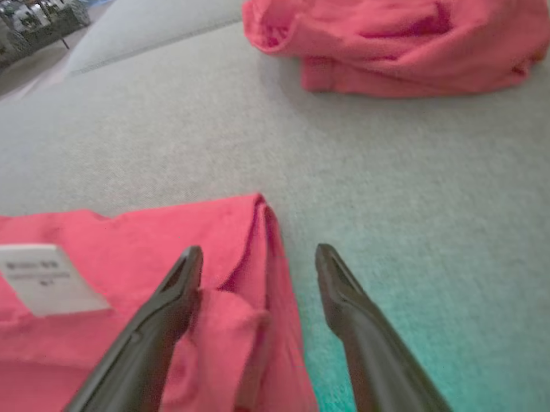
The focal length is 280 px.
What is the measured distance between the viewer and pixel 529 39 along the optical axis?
5.65 inches

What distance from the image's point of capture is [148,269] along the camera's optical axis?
0.11 metres

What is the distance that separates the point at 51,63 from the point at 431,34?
2.43m

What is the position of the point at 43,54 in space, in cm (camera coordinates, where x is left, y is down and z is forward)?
(176.7, -116.9, 199.3)

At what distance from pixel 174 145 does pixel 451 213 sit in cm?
15.7

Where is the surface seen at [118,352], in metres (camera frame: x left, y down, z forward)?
(0.036, 0.034, 0.063)

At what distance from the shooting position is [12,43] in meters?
2.01

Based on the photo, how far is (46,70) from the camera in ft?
5.60

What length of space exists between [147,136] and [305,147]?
11.3 centimetres

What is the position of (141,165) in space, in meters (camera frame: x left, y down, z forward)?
(0.085, -0.026, 0.176)

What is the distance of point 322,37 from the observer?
134 mm

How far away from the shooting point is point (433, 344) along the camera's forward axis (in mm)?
103

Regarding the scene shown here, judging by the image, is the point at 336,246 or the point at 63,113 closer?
the point at 336,246

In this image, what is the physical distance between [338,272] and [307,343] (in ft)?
0.10

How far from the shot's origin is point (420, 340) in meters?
0.10

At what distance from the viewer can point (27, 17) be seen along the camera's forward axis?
2028 millimetres

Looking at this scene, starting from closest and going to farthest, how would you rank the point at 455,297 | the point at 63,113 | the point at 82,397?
1. the point at 82,397
2. the point at 455,297
3. the point at 63,113

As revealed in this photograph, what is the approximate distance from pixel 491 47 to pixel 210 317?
0.17 m

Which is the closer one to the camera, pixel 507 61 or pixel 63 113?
pixel 507 61

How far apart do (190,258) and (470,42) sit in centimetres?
15.2

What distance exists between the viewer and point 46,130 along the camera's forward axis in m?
0.24

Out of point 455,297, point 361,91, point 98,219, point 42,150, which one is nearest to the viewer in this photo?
point 455,297

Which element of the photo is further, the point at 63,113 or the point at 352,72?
the point at 63,113
